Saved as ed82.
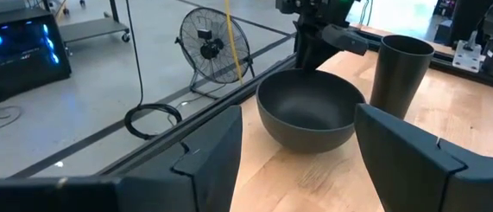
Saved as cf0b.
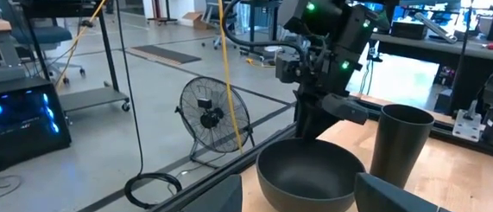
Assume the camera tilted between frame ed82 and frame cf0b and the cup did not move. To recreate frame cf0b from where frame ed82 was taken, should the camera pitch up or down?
up
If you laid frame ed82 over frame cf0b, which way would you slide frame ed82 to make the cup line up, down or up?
down
